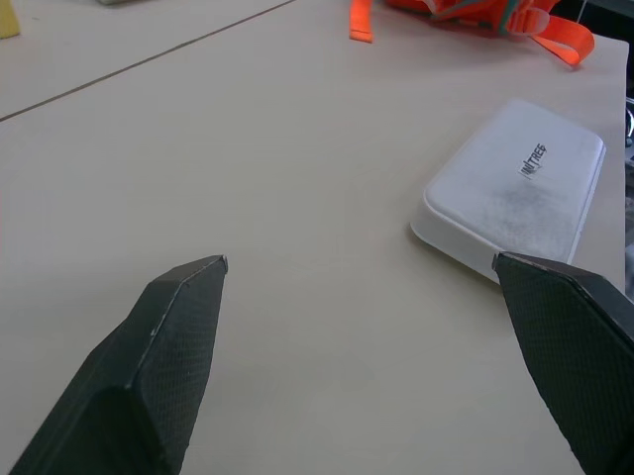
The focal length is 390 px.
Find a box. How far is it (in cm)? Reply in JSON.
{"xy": [515, 185], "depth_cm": 22.9}
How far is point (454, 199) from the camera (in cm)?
21.1
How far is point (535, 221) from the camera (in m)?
0.210
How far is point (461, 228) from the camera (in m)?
0.202
